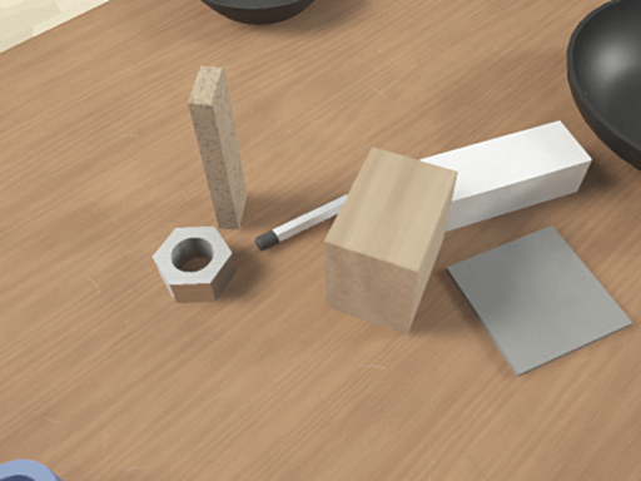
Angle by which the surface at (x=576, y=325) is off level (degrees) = 0
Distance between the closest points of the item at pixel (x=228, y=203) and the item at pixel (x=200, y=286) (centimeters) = 1.1
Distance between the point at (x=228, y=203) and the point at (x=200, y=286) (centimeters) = 4.4
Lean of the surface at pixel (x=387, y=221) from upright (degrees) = 90
